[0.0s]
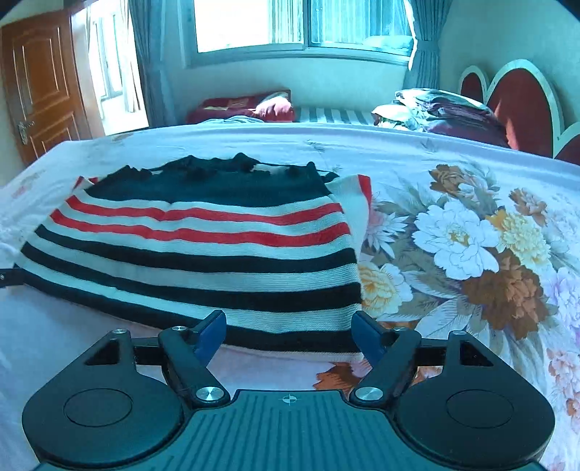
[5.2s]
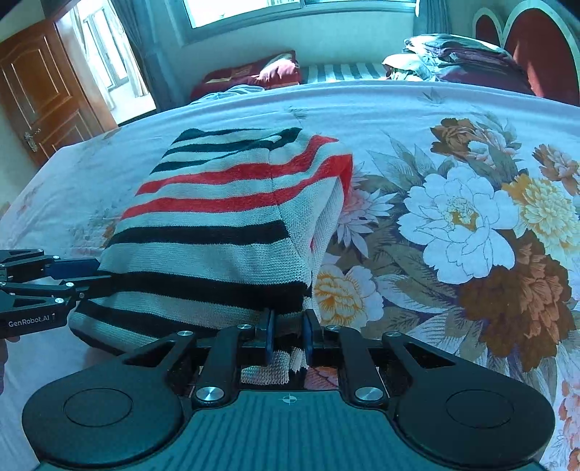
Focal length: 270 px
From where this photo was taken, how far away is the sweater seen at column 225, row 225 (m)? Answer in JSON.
{"estimate_m": 0.200}
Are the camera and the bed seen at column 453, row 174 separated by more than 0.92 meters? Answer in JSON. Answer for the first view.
{"estimate": false}
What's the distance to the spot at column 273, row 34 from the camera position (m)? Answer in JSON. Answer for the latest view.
{"estimate_m": 1.369}
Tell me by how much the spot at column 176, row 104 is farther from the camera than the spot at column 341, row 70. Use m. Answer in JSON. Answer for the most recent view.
{"estimate_m": 0.309}
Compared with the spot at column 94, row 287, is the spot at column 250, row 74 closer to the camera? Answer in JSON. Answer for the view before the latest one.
{"estimate": false}
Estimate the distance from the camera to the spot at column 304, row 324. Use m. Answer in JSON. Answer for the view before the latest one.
{"estimate_m": 0.199}
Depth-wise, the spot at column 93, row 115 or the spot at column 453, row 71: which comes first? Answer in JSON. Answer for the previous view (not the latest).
{"estimate": "spot at column 453, row 71"}
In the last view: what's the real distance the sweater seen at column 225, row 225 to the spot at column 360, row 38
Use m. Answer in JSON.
{"estimate_m": 1.843}
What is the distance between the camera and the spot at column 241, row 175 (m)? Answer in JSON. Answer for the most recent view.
{"estimate_m": 0.236}
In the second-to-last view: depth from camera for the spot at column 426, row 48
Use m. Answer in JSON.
{"estimate_m": 1.276}
